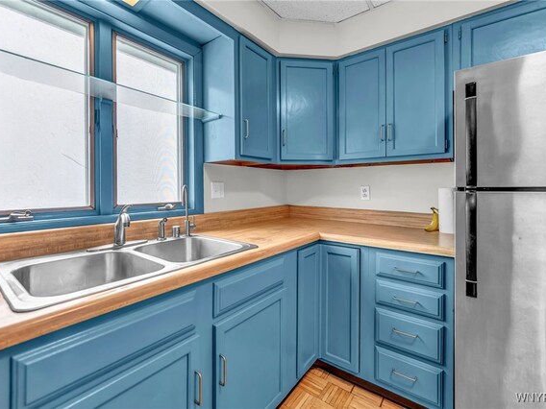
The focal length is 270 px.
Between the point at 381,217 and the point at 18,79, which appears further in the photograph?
the point at 381,217

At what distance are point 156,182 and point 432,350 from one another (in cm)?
182

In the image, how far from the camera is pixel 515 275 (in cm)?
109

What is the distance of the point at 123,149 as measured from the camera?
4.93 feet

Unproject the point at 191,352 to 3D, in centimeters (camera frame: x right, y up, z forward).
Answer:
(-30, -54, 96)

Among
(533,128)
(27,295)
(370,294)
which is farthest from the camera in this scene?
(370,294)

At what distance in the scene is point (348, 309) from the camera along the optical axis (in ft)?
5.42

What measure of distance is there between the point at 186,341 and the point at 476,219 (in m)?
1.27

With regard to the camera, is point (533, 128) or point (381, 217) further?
point (381, 217)

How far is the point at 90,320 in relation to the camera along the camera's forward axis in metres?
0.70

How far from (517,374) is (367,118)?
1.56 metres

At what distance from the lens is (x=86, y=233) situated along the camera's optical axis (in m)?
1.25

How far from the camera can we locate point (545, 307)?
1.05m

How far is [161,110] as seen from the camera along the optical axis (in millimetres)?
1567

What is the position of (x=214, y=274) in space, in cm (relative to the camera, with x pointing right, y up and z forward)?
(-22, -27, 102)

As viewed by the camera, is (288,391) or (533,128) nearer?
(533,128)

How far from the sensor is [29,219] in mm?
1129

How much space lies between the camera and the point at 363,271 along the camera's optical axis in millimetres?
1591

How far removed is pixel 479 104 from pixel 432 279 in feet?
2.77

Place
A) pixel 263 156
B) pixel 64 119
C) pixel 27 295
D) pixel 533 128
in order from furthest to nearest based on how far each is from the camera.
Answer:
pixel 263 156 > pixel 64 119 > pixel 533 128 > pixel 27 295

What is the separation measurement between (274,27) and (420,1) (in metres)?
0.93

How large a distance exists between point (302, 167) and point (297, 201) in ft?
1.23

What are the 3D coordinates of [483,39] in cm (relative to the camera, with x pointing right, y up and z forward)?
(119, 93, 154)
